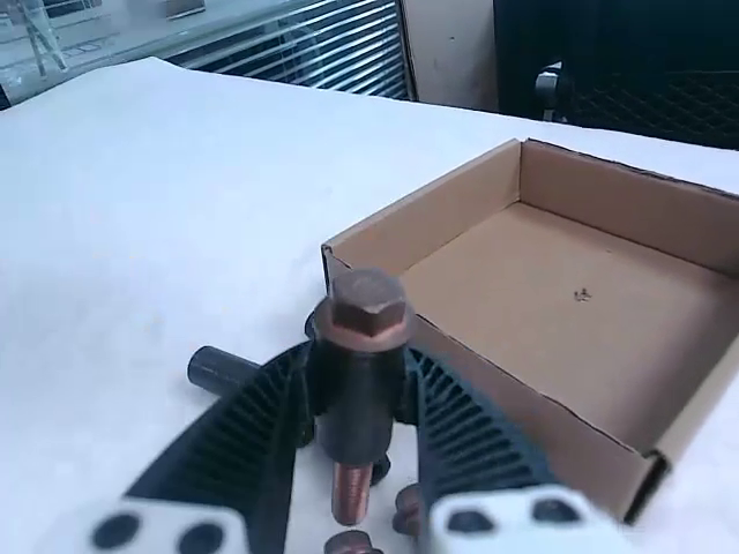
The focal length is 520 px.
### Estimate how far from the lens the bolt at (364, 302) is. Measure in mm.
Around 100 millimeters.

### what depth is the upright sleeve at (356, 404) at
Measure in mm.
The camera is 111 millimeters from the upright sleeve at (356, 404).

### Estimate the distance between the camera and the spare sleeve at (222, 369). Measure in mm.
Roughly 219 millimeters from the viewpoint.

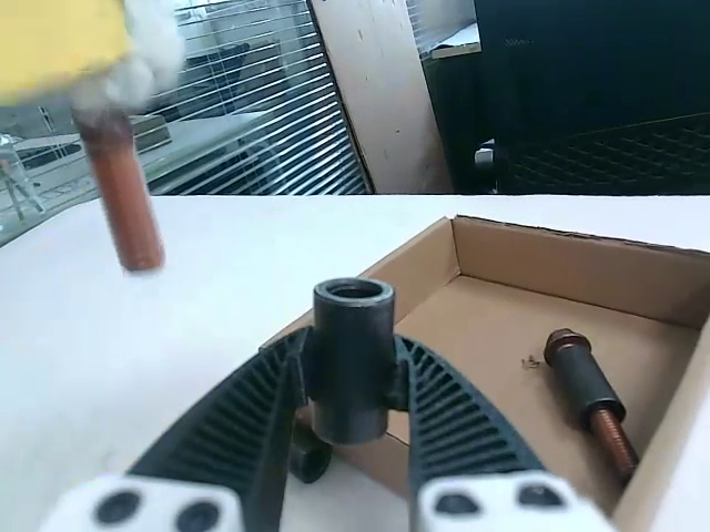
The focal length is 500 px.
### Estimate how far from the lens the upright sleeve at (353, 316) is. Measure in mm.
Around 108 millimeters.

### what depth is the surface at (201, 364) at
Measure in mm.
The camera is 301 millimeters from the surface at (201, 364).

### Estimate the distance between the camera and the surface at (128, 208). Measure in mm.
Roughly 99 millimeters from the viewpoint.

